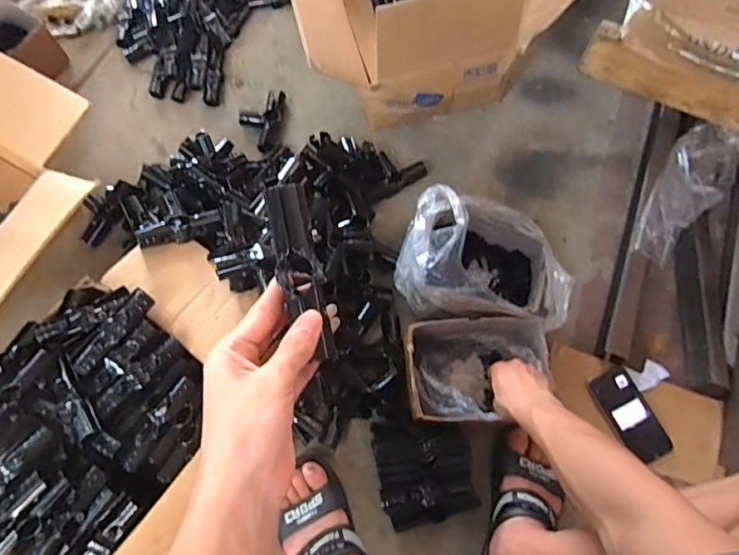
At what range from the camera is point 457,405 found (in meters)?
0.752

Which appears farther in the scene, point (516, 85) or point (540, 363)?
point (516, 85)

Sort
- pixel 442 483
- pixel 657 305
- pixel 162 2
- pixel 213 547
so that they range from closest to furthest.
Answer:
pixel 213 547, pixel 442 483, pixel 657 305, pixel 162 2

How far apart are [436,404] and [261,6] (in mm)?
934

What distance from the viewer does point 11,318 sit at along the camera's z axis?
2.712ft

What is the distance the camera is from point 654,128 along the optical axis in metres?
1.013

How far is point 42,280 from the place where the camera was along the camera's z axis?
86.4cm

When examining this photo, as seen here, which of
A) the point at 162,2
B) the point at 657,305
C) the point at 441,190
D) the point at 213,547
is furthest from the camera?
the point at 162,2

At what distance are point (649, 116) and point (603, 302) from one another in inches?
16.98

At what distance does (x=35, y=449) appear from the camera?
0.605 m

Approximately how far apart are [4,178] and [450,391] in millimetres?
888

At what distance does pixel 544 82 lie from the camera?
43.19 inches

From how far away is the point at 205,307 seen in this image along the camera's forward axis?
2.351ft

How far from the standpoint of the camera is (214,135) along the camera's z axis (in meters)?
0.978

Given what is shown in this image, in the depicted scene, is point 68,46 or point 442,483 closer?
point 442,483

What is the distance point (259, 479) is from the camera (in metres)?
0.299

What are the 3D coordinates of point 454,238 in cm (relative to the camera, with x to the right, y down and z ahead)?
(13.0, -6.1, 77.8)

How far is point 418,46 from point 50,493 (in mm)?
848

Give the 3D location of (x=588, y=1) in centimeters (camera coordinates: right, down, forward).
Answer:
(51.1, -64.8, 118.5)

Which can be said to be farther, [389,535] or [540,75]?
[540,75]

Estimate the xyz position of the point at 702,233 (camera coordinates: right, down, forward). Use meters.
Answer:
(0.575, -0.077, 0.904)

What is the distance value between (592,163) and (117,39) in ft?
3.373

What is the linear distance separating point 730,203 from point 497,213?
0.447 meters
